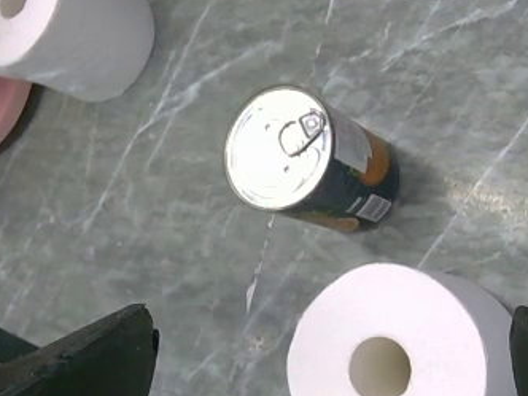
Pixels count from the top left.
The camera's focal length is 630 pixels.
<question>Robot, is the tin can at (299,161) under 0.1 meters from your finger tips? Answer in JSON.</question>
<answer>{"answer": false}</answer>
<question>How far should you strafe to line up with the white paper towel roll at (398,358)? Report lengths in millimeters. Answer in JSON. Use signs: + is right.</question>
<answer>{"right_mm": 29}</answer>
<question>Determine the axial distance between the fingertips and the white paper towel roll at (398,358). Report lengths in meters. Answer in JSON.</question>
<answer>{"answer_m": 0.087}</answer>
